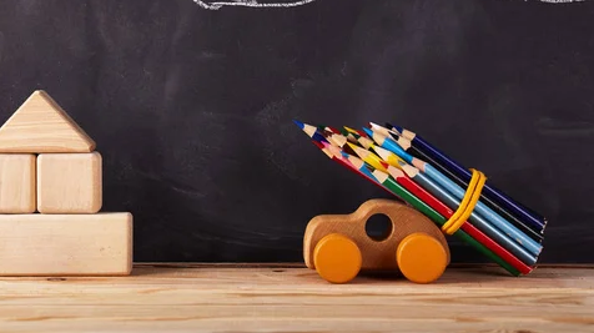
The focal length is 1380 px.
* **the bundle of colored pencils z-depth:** 90.6 cm
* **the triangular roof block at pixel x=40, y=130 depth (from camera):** 91.3 cm
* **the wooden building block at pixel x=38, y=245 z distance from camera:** 90.3 cm
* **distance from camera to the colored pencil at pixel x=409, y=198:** 90.7 cm
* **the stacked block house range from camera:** 90.7 cm
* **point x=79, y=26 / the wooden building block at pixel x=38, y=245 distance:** 16.3 cm
